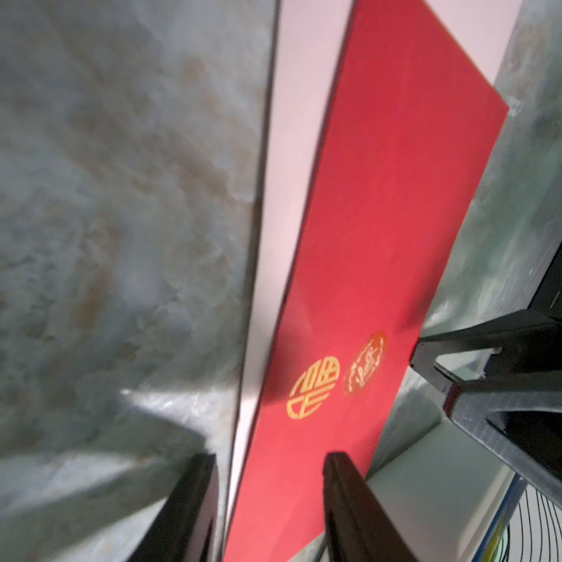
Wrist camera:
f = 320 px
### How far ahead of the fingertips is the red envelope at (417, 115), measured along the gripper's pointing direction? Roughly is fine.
Approx. 49 millimetres.

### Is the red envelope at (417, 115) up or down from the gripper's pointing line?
To aim directly at the red envelope at (417, 115), the end effector must shift, in its own frame, up.

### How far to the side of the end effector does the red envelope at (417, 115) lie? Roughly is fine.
47 millimetres to the right to line up with the red envelope at (417, 115).

